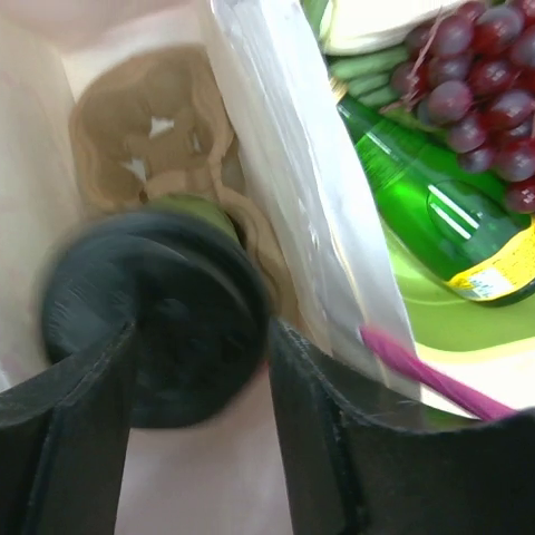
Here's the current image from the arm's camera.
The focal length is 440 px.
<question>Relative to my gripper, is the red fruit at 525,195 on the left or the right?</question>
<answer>right</answer>
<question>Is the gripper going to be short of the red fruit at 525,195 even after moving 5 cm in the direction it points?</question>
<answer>Yes.</answer>
